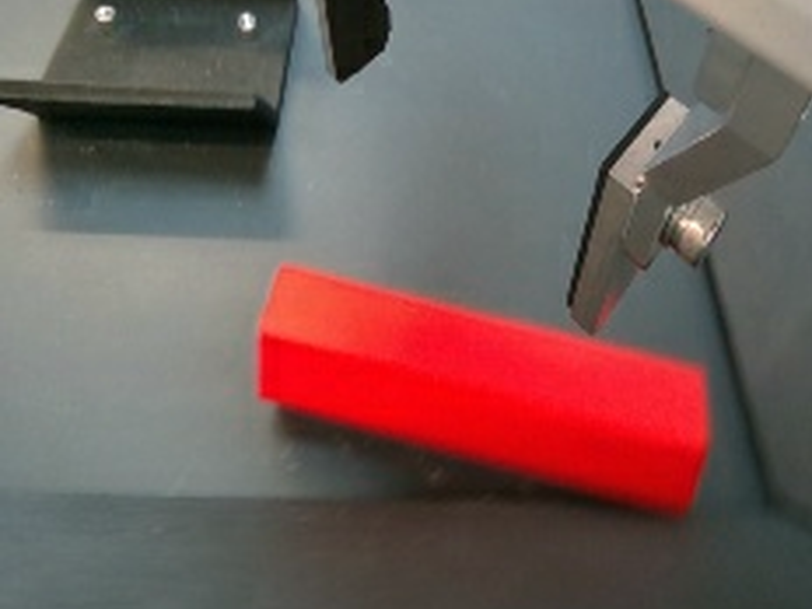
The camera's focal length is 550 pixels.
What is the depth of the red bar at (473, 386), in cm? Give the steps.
Real size ~ 14.7 cm
Edge pixels: (262, 332), (706, 446)
Apparent size = sqrt((706 - 262)**2 + (446 - 332)**2) = 458 px
Distance = focal length * real size / apparent size = 550 * 14.7 / 458 = 17.7 cm
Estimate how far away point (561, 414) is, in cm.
17.7
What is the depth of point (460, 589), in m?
0.149
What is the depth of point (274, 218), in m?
0.249
